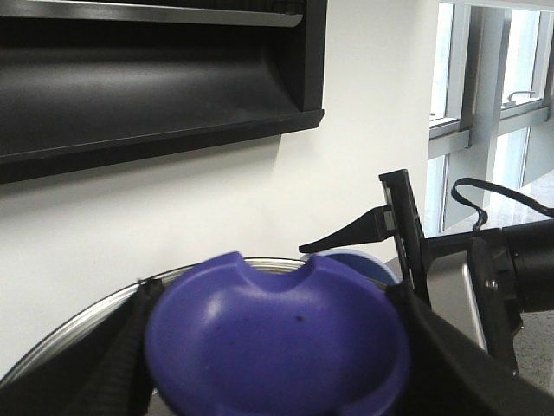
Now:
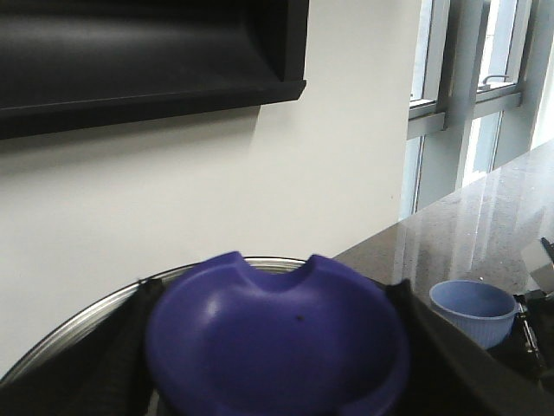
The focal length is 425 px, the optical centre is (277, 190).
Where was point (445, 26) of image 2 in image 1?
[465, 45]
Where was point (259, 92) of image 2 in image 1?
[279, 122]
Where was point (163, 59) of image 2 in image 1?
[191, 97]
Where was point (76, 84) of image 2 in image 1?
[114, 124]
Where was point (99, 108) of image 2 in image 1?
[134, 145]
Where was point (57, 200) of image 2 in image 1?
[96, 228]
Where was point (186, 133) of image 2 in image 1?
[212, 162]
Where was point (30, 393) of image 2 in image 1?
on the gripper
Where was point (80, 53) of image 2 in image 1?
[117, 95]
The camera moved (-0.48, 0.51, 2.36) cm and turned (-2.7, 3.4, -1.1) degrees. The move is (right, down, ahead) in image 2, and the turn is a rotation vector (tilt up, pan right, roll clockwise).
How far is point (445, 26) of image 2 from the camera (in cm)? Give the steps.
Match in image 1: (465, 45)
Lens distortion: small
Corrected for the turn = (465, 45) rotated by (2.7, -3.4, 1.1) degrees = (441, 30)
Shift in x = 441 - 445 = -4 px, too small to triangulate
Estimated depth ≈ 151.7 cm
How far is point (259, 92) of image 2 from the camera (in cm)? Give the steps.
Match in image 1: (279, 122)
Lens distortion: small
Corrected for the turn = (279, 122) rotated by (2.7, -3.4, 1.1) degrees = (255, 101)
Shift in y = 101 - 92 = 9 px, too small to triangulate
Estimated depth ≈ 44.9 cm
